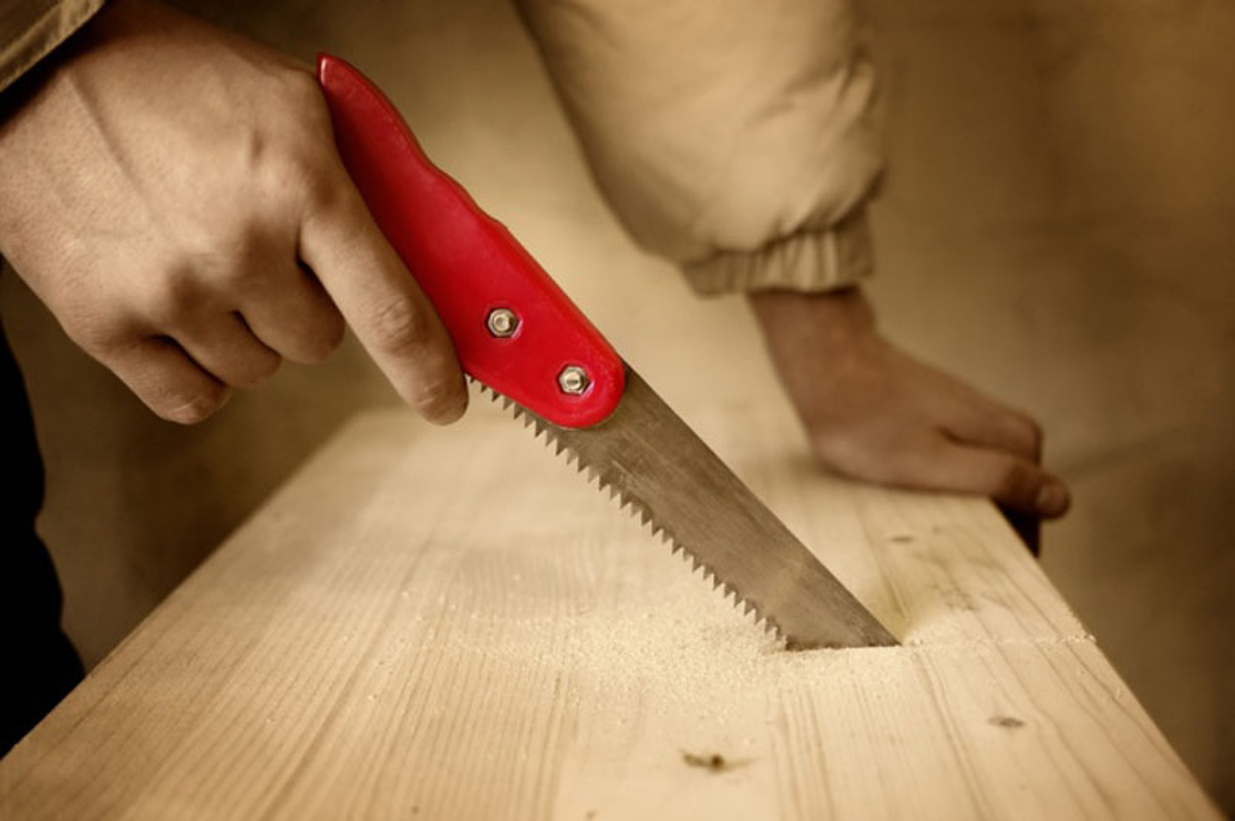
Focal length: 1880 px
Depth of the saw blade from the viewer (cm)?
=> 55.3 centimeters
